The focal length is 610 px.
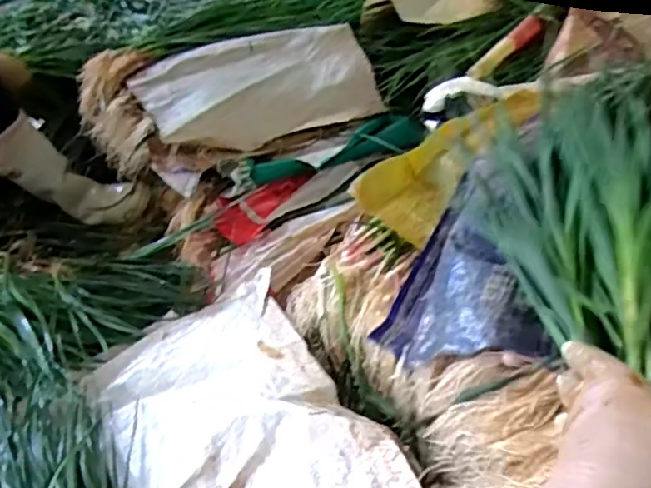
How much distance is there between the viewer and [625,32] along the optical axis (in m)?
1.156

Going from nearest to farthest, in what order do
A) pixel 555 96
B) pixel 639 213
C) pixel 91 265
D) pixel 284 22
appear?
pixel 639 213 → pixel 555 96 → pixel 91 265 → pixel 284 22

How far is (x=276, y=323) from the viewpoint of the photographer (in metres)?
0.815

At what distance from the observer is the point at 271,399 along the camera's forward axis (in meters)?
0.635

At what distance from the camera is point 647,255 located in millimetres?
389

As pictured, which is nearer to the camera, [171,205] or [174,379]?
[174,379]

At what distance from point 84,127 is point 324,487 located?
1.176 m

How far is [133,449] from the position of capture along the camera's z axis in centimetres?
71.4

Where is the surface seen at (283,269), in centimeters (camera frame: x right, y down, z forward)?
(-7.2, 4.3, 104.2)

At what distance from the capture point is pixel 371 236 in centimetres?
76.9

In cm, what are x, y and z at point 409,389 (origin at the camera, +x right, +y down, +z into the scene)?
(7.8, 13.4, 56.0)

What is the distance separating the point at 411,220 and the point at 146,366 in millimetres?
414

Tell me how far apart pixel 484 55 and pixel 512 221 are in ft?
2.528

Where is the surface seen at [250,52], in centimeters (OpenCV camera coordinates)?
(-17.7, -45.0, 142.9)

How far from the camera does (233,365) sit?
779 mm

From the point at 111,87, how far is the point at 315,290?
2.803ft

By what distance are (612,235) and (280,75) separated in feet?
3.392

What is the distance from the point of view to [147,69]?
143.9cm

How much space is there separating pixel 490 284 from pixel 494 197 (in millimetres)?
108

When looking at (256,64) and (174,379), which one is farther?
(256,64)

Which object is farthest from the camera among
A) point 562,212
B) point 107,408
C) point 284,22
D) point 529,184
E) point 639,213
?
point 284,22

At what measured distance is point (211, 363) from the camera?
79.9 cm

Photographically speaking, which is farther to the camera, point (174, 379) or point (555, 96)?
point (174, 379)
